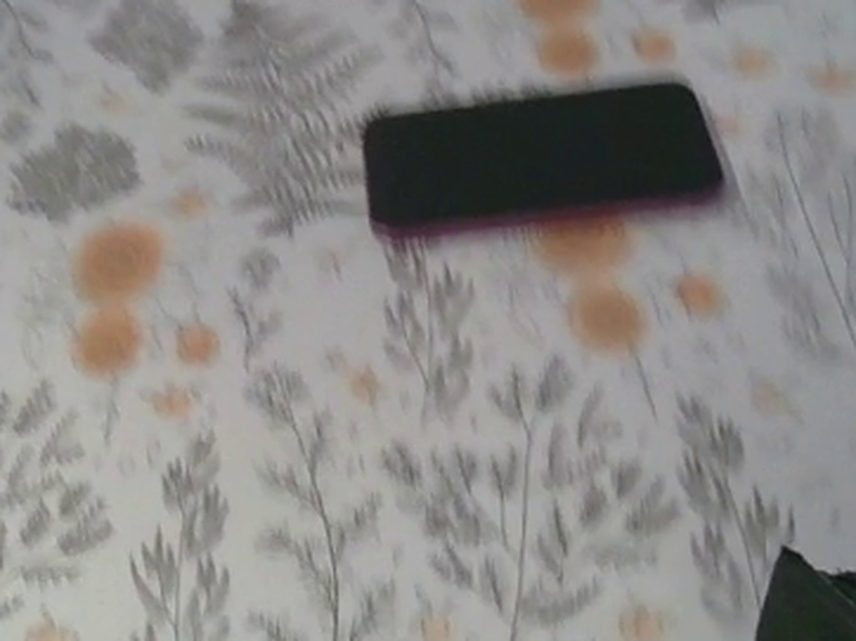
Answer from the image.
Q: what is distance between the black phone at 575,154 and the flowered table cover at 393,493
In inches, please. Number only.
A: 6.7
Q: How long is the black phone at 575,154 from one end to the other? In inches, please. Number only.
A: 5.8
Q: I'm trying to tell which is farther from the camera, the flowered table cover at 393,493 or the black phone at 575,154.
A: black phone
